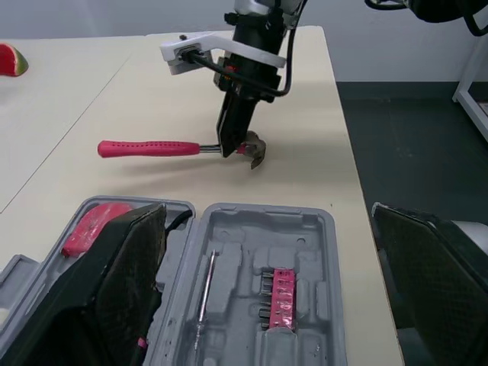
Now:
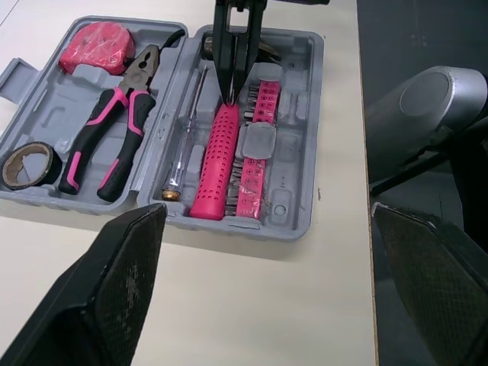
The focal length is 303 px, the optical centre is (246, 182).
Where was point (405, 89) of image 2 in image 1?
hidden
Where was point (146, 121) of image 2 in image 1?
[150, 328]
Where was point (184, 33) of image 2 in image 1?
[191, 214]
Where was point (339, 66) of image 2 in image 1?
[352, 241]
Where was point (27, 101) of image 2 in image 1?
[20, 303]
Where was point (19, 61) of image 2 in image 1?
[20, 257]
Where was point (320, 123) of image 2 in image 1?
[343, 314]
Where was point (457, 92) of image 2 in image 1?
hidden
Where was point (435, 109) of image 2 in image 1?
hidden
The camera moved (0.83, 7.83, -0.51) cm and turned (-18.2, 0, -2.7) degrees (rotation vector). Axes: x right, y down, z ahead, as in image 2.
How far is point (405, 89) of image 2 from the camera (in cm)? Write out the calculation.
Match in image 1: hidden, so can't triangulate
Estimated depth ~ 36.9 cm
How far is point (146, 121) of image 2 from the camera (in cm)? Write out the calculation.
Match in image 1: (150, 328)
Lens distortion: small
Without the rotation = (150, 328) rotated by (18.2, 0, 2.7) degrees = (155, 218)
Parallax in y = 218 - 121 = 97 px
Pixels from centre = 218 - 182 = 36 px
Depth = (focal length * move down - pixels from centre * move ahead) / parallax = (303 * 7.83 - 36 * (-0.51)) / 97 = (2372.49 - (-18.36)) / 97 = 2390.85 / 97 = 24.6 cm
